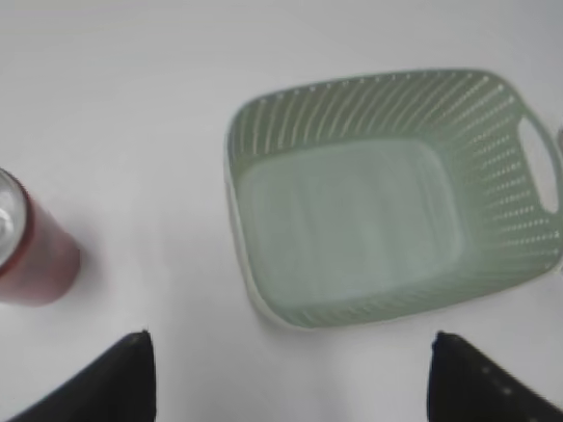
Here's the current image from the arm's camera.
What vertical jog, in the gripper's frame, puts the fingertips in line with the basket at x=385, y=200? 3.3 cm down
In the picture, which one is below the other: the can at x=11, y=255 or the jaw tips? the jaw tips
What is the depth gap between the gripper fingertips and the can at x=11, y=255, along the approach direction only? 10.9 cm
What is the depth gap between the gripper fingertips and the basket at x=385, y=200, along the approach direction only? 25.5 cm
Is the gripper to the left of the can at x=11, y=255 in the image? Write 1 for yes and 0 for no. 0
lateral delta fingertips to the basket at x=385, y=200 7.1 cm right
